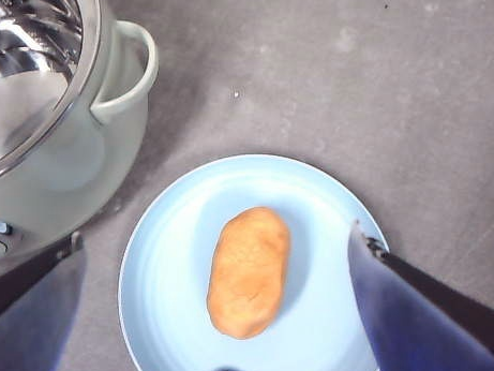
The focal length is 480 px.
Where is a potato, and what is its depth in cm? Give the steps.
Location: (248, 272)
Edges: (236, 339), (261, 206)
Size in the image = √((261 - 236)² + (339 - 206)²) = 135 px
Actual size ≈ 9.1 cm
Depth = focal length · actual size / size in the image = 480 · 9.1 / 135 = 32.4 cm
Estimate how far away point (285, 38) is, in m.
0.463
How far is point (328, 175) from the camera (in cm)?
37.4
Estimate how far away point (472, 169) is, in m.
0.389
